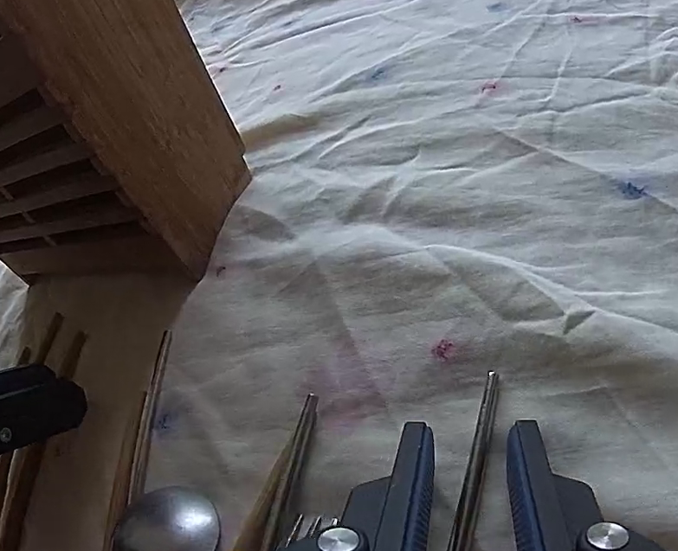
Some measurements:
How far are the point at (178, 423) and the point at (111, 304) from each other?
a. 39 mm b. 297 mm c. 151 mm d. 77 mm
d.
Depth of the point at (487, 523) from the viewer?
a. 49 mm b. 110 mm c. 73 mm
b.
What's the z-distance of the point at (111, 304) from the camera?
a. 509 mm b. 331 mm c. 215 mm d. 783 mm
c.
